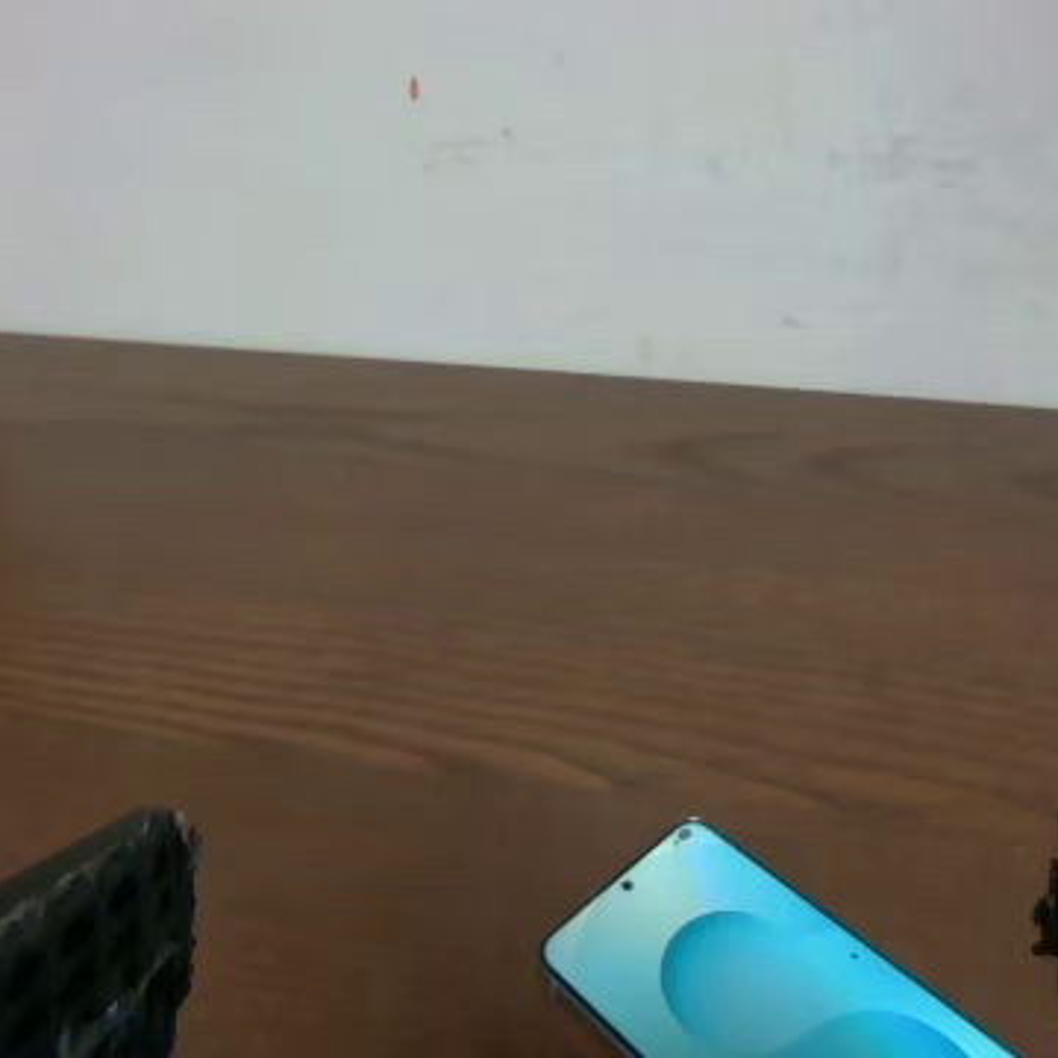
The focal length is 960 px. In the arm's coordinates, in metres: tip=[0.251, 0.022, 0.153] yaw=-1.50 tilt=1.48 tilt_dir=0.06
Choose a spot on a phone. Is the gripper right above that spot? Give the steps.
Phone: pixel (700, 959)
Going straight down, the gripper lands: below the image
Error right in the image ≈ 0.030 m
Error up in the image ≈ 0.097 m
Image right, in the arm's axes = (cos(yaw), sin(yaw)) = (cos(-1.50), sin(-1.50)) = (0.071, -0.997)
Image up, in the arm's axes = (-sin(yaw), cos(yaw)) = (0.997, 0.071)
Move = error right × image right + error up × image up = 0.030 × (0.071, -0.997) + 0.097 × (0.997, 0.071) = (0.099, -0.023) m
New position = tip + move = (0.251, 0.022) + (0.099, -0.023) = (0.350, -0.001) m
Distance to move = √(0.099² + (-0.023)²) = 0.102 m
Lined up (within 0.02 m)? 0.102 ≥ 0.02, so no
